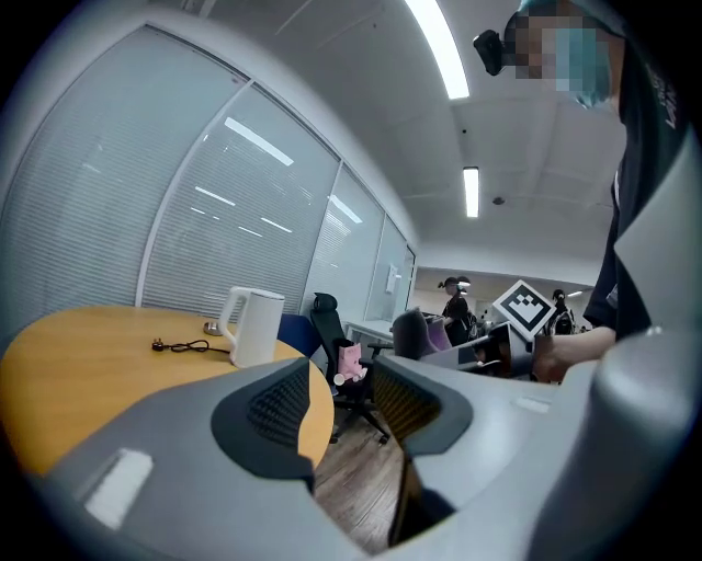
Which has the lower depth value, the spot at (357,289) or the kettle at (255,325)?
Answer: kettle at (255,325)
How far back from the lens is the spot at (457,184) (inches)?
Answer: 107.5
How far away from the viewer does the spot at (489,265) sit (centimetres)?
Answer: 334.3
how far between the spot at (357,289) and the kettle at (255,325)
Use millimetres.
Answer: 1593
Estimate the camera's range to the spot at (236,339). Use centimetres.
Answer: 44.9
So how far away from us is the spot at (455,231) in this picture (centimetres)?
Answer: 389.6
